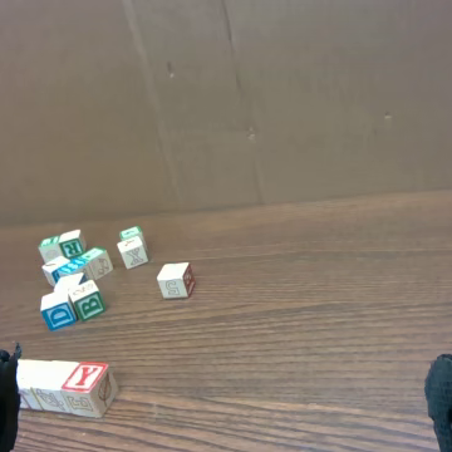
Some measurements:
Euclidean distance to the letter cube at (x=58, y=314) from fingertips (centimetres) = 41.6
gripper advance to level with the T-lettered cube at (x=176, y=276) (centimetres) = 31.7
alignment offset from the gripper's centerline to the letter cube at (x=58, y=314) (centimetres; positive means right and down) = [-19.8, 21.0]
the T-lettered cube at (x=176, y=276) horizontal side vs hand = left
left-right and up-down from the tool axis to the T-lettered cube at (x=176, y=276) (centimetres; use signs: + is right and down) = [-6.5, 17.1]
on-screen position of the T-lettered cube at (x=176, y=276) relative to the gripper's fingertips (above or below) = above
